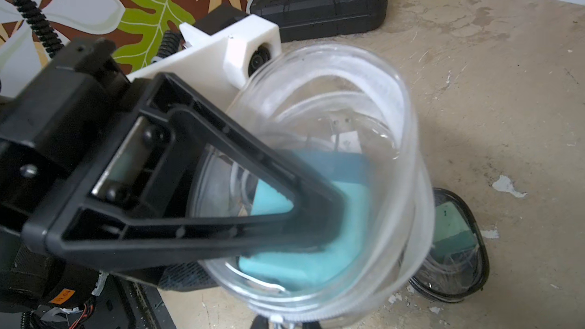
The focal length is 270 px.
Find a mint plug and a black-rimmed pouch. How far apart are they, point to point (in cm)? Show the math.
Mint plug: pixel (453, 226), depth ≈ 26.3 cm
Black-rimmed pouch: pixel (475, 266), depth ≈ 24.5 cm
Gap across the image ≈ 3.3 cm
Depth gap = 26.3 − 24.5 = 1.8 cm
Straight-line distance = √(gap across the image² + depth gap²) = √(3.3² + 1.8²) = 3.8 cm
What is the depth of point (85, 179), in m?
0.079
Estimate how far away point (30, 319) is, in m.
0.357
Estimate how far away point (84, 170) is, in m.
0.081
